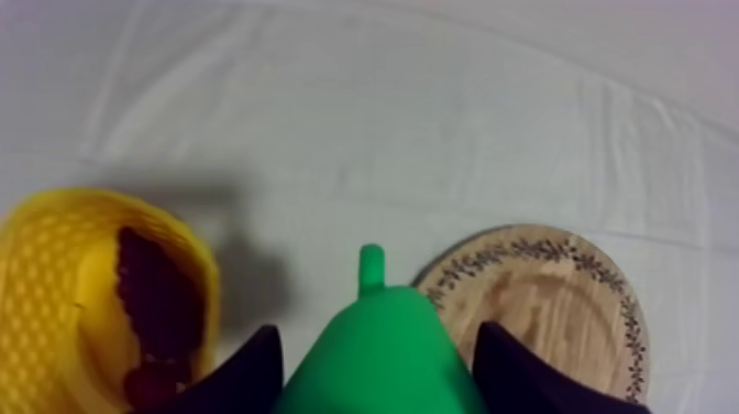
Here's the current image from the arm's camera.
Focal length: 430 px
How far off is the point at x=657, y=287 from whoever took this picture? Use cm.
42.9
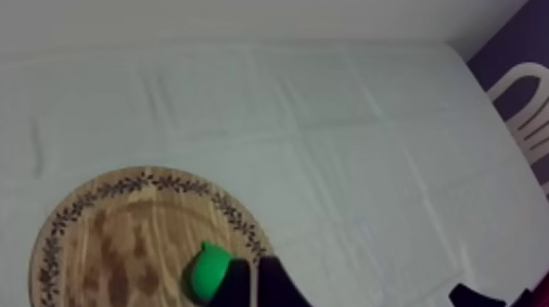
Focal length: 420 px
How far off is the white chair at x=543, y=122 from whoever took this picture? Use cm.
123.8
